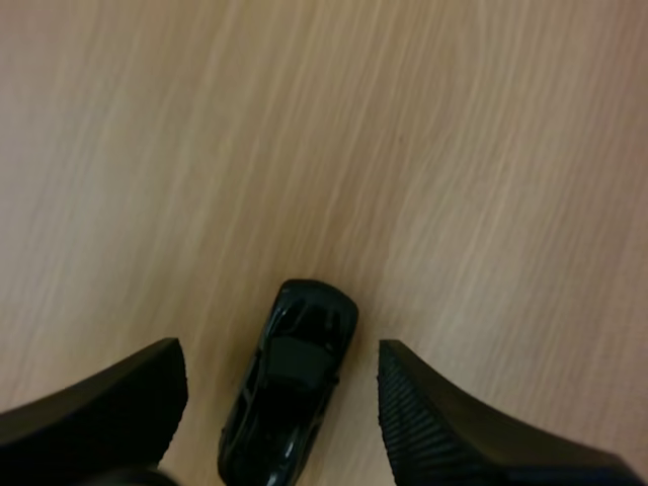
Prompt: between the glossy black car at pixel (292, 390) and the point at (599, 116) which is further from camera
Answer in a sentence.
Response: That's the point at (599, 116).

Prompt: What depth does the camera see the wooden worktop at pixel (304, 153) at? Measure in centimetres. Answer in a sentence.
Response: I'd say 13.5 cm.

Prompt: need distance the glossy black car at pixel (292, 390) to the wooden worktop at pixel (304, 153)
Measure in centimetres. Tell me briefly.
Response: ~7.7 cm

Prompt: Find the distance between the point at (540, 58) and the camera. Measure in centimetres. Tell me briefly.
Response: 13.7 cm from the camera.

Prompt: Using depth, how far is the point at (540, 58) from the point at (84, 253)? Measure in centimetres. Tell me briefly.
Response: Best guess: 17.2 cm.

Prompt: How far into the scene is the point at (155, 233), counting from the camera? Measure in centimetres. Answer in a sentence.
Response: The point at (155, 233) sits about 13.3 cm away.

